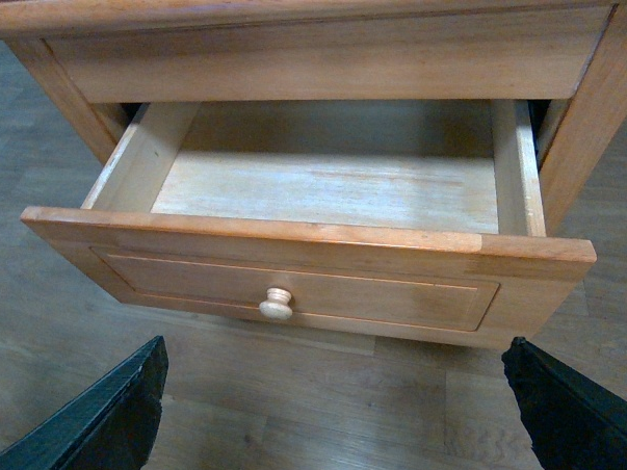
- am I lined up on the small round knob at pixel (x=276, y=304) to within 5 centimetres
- No.
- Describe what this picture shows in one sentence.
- An empty wooden drawer is pulled open from a piece of wooden furniture above a grey-brown floor, with two dark gripper fingers at the bottom corners of the view.
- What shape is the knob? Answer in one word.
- Round
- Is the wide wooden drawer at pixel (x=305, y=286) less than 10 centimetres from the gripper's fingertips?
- No.
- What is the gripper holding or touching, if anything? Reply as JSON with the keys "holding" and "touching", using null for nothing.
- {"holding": null, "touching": null}
